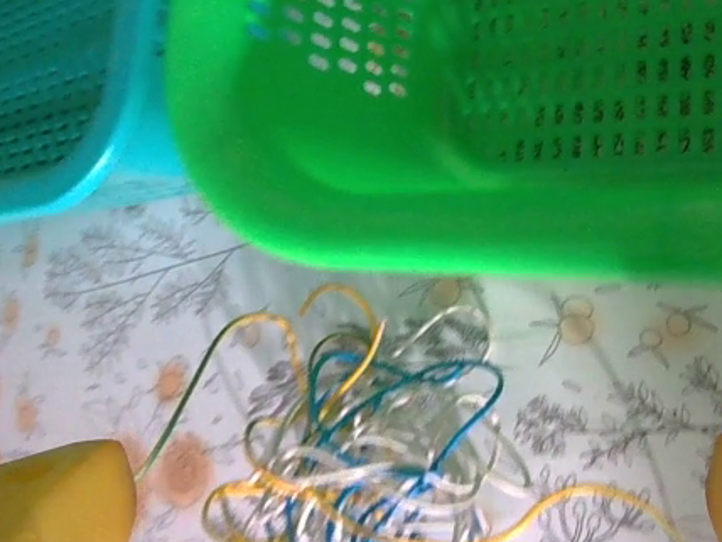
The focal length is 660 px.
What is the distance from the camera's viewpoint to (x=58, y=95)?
37.4 cm

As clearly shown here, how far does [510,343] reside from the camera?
0.217m

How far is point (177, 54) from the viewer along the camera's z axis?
175 millimetres

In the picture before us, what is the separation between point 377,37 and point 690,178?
0.112 metres

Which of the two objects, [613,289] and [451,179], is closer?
[613,289]

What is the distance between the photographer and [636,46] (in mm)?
202

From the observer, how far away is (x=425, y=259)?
128mm

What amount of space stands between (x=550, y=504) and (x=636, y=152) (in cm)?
11.2

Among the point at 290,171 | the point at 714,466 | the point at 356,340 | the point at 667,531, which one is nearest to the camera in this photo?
the point at 714,466

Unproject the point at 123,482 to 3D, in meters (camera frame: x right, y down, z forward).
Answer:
(-0.033, 0.029, 0.097)

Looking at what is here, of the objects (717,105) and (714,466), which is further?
(717,105)

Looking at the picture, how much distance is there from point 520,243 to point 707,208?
32mm

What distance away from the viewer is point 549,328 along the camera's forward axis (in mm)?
210

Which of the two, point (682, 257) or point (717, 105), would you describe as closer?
point (682, 257)

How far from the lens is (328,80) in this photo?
20.3 cm

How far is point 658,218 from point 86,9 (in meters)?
0.364

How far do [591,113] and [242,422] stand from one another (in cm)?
17.9

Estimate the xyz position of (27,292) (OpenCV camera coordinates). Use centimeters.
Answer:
(-17.8, 1.1, 36.7)

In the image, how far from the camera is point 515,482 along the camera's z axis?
21.0 centimetres

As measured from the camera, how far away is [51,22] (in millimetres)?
389

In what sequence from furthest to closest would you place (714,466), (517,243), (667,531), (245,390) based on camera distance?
1. (245,390)
2. (667,531)
3. (517,243)
4. (714,466)

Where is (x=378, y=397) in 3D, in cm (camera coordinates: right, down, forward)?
(0.7, 4.4, 23.3)

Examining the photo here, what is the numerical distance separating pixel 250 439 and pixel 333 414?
0.153 ft
